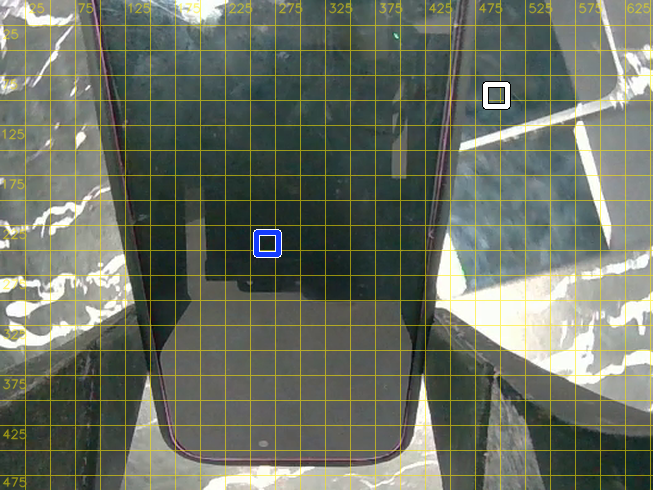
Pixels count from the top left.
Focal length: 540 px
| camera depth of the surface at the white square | 27.4cm. |
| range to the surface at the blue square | 11.9cm. |
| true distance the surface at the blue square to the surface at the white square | 19.9cm. |
